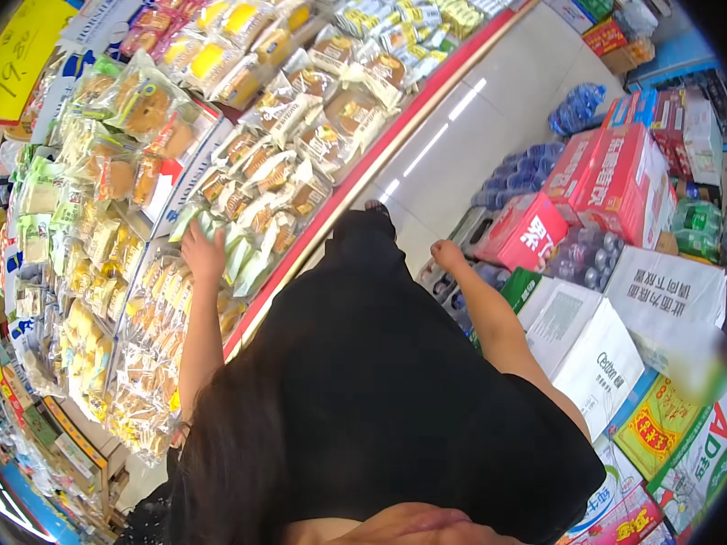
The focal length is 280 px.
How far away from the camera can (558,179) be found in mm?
758

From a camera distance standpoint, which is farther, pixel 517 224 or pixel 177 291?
pixel 517 224

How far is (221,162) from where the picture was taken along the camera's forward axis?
48.1 cm

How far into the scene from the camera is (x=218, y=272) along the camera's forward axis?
45.8cm

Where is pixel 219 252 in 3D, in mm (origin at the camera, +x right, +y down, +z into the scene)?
(-268, -39, 473)

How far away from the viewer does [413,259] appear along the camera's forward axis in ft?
4.47

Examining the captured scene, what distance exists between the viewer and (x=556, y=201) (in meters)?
0.72

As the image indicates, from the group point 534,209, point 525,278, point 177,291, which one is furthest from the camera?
point 534,209

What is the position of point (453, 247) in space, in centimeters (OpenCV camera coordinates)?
(20.4, -5.7, 60.7)

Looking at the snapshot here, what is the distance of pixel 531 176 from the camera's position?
924mm

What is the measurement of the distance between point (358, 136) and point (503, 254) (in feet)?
1.72

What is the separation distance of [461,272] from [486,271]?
1.145ft

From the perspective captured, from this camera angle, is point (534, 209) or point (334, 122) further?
point (534, 209)

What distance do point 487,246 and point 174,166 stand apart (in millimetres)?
891

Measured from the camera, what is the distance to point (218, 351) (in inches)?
15.92

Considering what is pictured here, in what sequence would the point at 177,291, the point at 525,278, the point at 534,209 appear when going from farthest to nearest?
the point at 534,209, the point at 525,278, the point at 177,291

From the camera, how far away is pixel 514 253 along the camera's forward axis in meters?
0.74

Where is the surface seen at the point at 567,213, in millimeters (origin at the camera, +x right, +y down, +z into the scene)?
(644, -189, 690)

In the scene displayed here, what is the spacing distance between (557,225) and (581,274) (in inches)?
8.12

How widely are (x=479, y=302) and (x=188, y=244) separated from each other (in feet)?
1.79

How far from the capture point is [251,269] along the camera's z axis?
0.51 metres

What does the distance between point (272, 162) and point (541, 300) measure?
0.62 m
